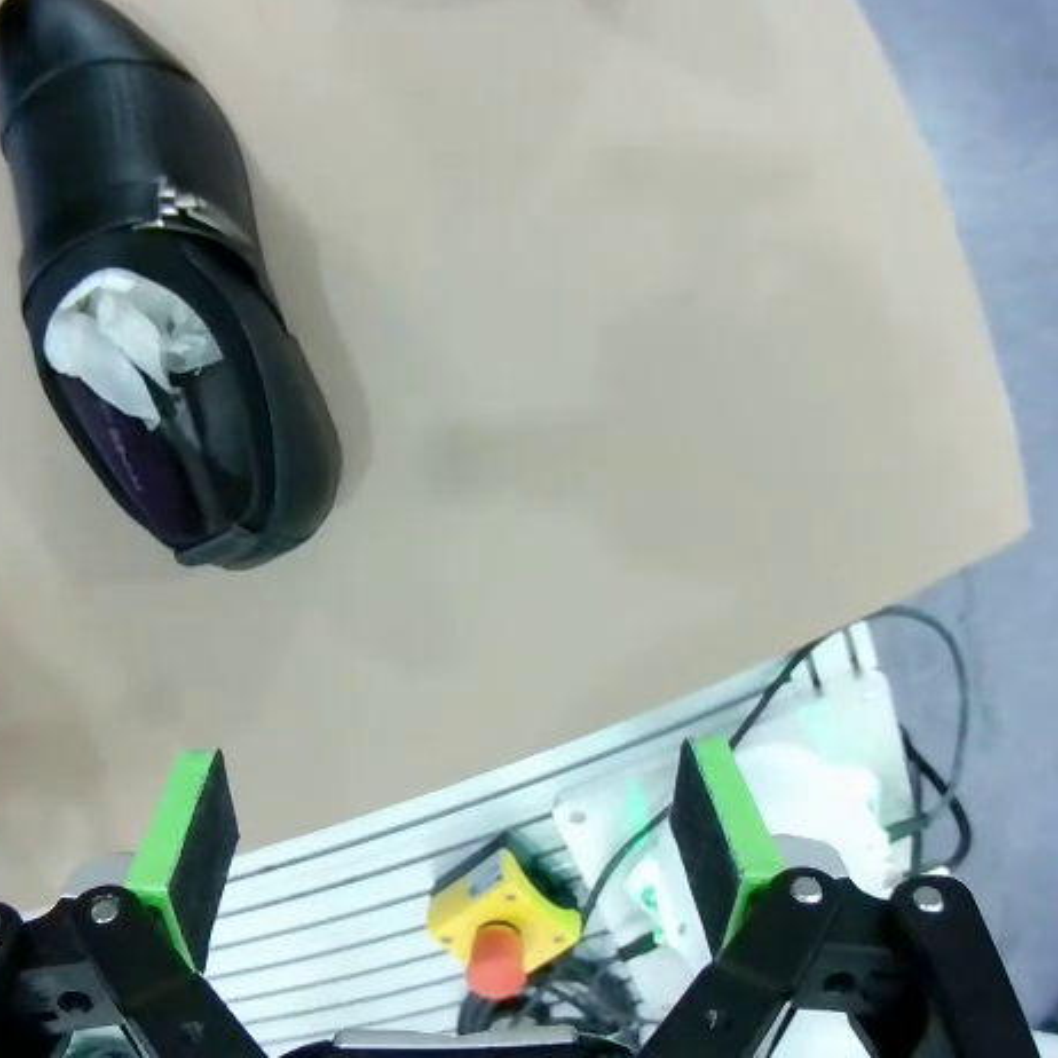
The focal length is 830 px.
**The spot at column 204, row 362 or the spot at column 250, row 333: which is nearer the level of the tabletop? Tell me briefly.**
It's the spot at column 204, row 362.

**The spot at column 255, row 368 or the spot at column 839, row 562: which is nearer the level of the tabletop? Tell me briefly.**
The spot at column 839, row 562 is lower.

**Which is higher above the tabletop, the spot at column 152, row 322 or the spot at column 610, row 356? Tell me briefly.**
The spot at column 152, row 322 is higher.

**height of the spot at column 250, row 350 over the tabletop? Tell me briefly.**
It's 71 mm up.

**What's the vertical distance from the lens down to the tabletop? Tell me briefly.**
The camera is at 343 mm.

